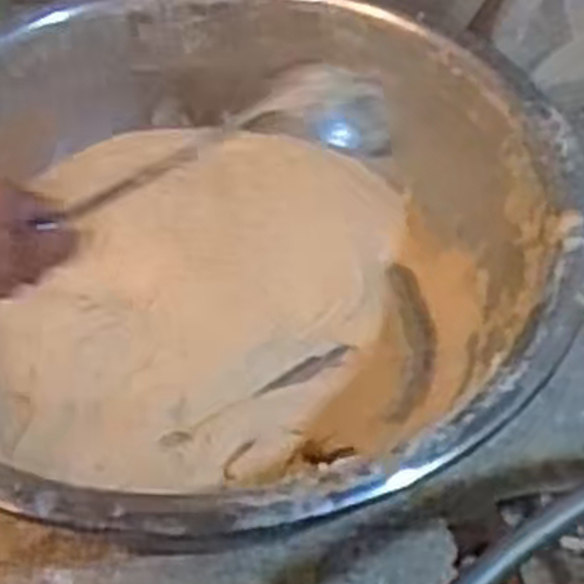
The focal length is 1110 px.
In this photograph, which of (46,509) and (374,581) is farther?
(374,581)

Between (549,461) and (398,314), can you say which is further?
(398,314)

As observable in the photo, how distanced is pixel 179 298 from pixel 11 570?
27.9cm

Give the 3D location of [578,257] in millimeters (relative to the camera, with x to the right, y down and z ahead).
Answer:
(206, -26, 822)

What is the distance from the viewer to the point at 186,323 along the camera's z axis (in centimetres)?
98.7

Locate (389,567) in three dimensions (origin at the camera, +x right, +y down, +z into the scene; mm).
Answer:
(71, 203, 848)

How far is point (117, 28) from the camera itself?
105.6 cm

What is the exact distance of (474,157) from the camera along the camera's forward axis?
1014mm

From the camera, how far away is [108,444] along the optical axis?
0.882 metres

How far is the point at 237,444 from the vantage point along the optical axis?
0.892 meters

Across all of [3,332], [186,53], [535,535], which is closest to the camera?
[535,535]

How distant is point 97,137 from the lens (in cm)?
110.6

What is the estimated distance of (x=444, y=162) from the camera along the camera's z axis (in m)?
1.046

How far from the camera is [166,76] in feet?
3.633

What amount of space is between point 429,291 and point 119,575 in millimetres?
396

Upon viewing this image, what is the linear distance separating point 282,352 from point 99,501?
32.2 centimetres

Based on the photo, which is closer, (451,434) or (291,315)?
(451,434)

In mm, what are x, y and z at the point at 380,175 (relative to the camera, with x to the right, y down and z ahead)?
(86, -114, 1098)

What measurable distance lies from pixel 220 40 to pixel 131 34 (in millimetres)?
90

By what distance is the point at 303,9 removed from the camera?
106.5 cm

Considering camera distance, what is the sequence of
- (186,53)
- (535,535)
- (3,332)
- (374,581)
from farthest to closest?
(186,53), (3,332), (374,581), (535,535)

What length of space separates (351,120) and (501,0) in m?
0.417

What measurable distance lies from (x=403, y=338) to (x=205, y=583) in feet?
0.933
